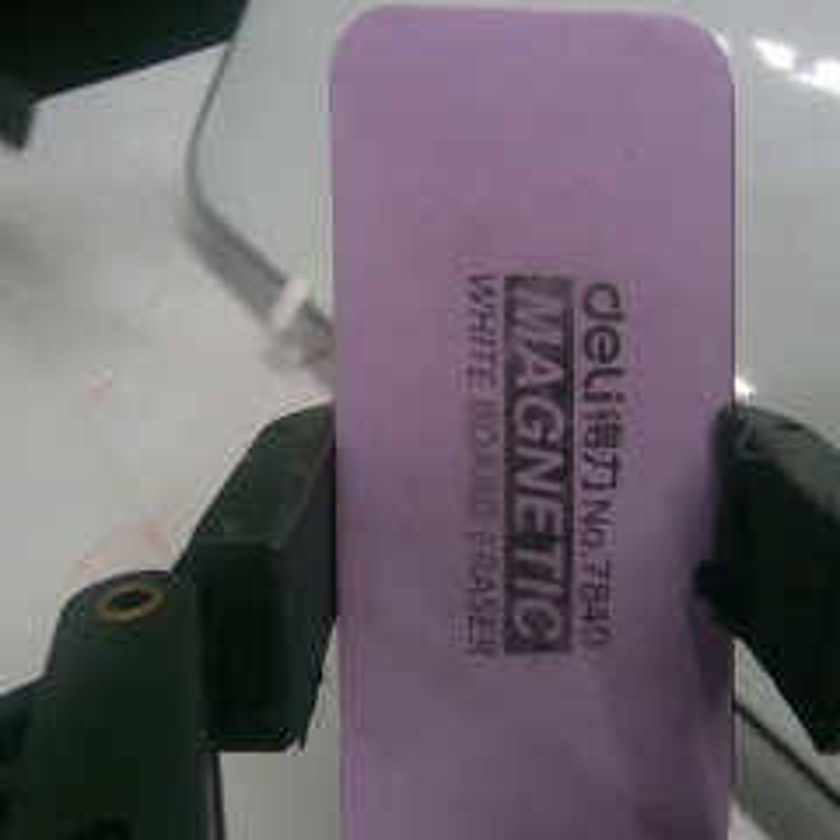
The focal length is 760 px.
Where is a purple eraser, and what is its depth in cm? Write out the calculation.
Location: (537, 288)
Edges: (337, 425), (711, 421)
Span in pixels = √((711 − 337)² + (425 − 421)²) = 374 px
True span ≈ 4.6 cm
Distance = focal length × true span ÷ span in pixels = 760 × 4.6 ÷ 374 = 9.3 cm
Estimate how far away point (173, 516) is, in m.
0.258
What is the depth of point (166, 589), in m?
0.069
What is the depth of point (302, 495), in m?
0.080
